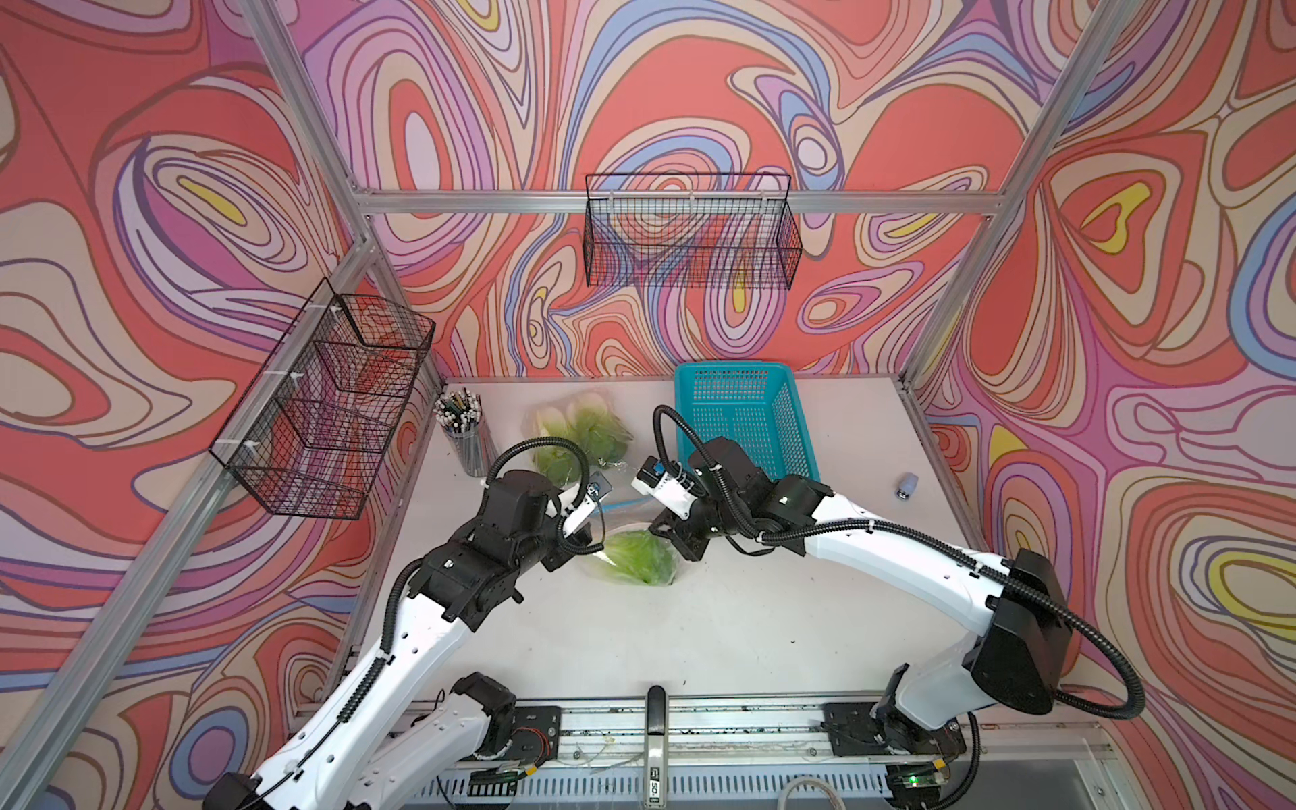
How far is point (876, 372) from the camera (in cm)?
127.1
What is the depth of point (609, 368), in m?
1.244
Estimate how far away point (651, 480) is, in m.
0.662
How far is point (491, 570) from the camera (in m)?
0.500
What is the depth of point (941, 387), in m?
1.150
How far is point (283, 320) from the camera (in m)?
0.745
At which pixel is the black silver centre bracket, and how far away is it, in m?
(656, 727), 0.709 m
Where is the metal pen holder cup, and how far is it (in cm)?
(458, 410), 95.5 cm
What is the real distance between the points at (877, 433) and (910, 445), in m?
0.081
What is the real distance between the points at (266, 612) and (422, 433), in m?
0.526
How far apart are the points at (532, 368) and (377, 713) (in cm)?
90.9
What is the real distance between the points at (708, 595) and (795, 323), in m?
0.648
